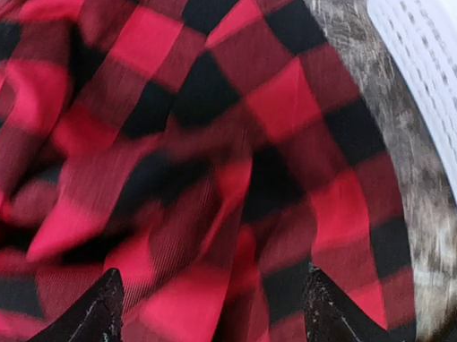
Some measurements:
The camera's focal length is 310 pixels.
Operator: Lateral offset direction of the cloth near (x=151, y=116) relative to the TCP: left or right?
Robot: left
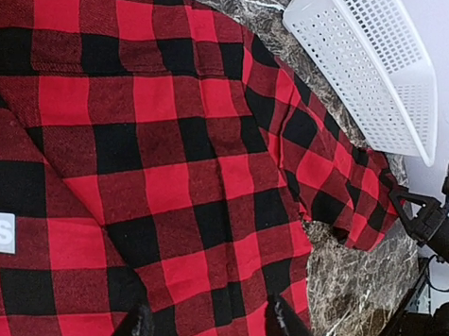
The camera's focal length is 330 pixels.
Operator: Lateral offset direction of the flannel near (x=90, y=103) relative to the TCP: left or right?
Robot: left
